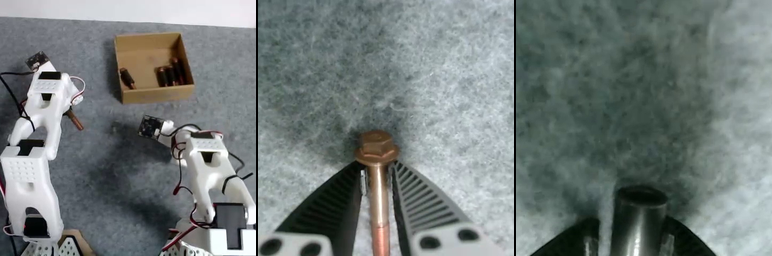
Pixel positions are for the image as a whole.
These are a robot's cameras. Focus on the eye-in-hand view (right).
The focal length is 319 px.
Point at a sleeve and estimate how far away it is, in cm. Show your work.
Position in the image: (634, 235)
Endpoints: (611, 237), (661, 242)
Apparent size = sqrt((661 - 611)^2 + (242 - 237)^2) = 50 px
True size ≈ 1.7 cm
Depth = focal length * true size / apparent size = 319 * 1.7 / 50 = 10.8 cm
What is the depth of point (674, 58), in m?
0.10
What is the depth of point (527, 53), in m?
0.09
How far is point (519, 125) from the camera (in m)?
0.10
